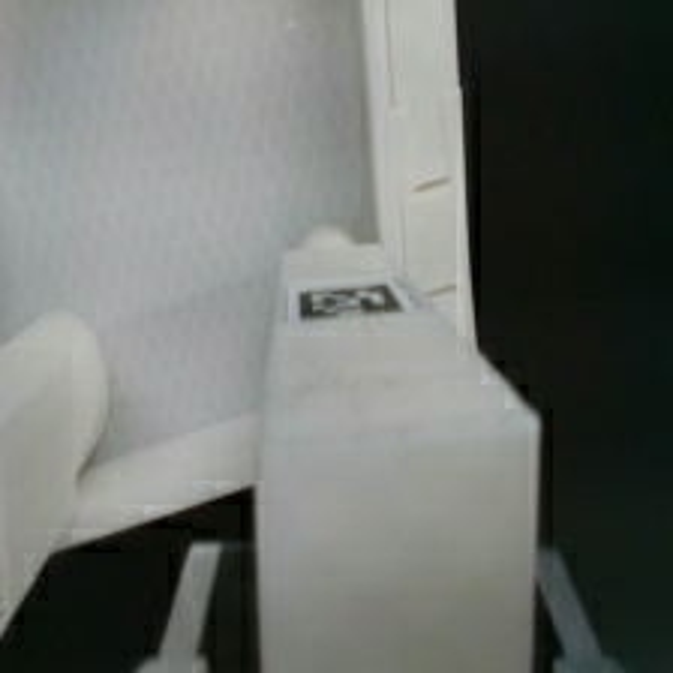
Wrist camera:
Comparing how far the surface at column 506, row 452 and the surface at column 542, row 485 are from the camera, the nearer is the surface at column 506, row 452.
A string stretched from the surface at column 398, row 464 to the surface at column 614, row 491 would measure 17 cm.
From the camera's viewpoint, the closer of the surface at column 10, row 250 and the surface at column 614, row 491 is the surface at column 10, row 250.
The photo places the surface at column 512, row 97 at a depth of 18 cm.
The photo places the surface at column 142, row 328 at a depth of 18 cm.
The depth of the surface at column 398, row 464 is 7 cm.
